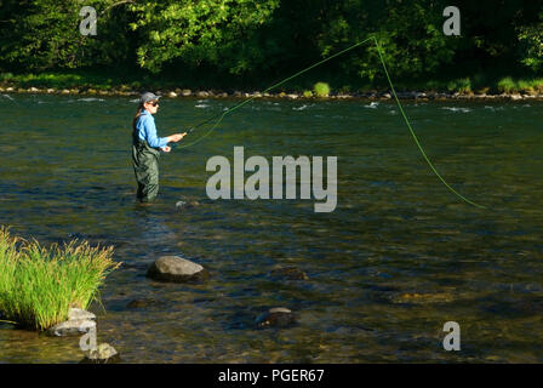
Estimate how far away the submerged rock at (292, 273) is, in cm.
955.5
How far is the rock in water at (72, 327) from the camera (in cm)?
758.2
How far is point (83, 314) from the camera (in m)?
7.844
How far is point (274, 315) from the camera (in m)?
7.961
